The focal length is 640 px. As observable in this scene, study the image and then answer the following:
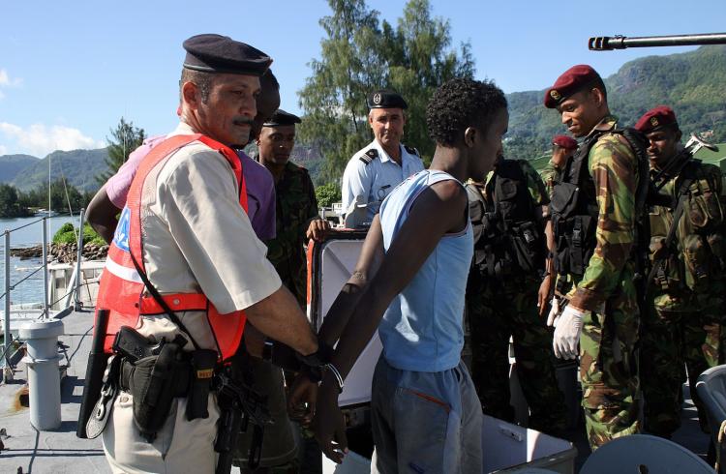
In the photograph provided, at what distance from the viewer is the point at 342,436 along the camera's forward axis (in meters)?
2.10

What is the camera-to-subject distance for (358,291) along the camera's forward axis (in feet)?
7.19

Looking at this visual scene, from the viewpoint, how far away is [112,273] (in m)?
1.92

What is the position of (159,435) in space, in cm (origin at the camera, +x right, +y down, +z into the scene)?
(-58, 57, 183)

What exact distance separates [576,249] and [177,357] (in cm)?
245

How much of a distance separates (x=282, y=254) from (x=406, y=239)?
7.12ft

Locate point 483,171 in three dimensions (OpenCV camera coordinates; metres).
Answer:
(0.43, -0.23, 2.28)

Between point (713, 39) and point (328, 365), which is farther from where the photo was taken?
point (713, 39)

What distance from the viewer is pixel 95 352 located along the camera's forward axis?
1.94m

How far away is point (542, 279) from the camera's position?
4875 mm

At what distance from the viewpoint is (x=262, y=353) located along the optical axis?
2305 millimetres

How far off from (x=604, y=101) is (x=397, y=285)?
222 centimetres

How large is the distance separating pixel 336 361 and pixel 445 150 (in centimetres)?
83

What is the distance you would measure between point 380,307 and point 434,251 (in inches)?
10.6

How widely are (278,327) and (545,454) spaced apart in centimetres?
151

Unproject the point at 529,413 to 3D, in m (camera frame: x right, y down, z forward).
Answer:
(1.20, 1.27, 4.62)

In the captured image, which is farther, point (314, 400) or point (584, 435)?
point (584, 435)

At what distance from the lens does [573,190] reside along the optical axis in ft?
11.6

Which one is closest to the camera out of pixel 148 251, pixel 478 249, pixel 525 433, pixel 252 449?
pixel 148 251

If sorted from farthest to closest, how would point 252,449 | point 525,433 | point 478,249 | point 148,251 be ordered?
point 478,249, point 525,433, point 252,449, point 148,251

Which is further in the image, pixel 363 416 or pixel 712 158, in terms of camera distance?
pixel 712 158

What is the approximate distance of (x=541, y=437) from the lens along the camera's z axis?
9.10ft

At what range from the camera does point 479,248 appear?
4523 millimetres
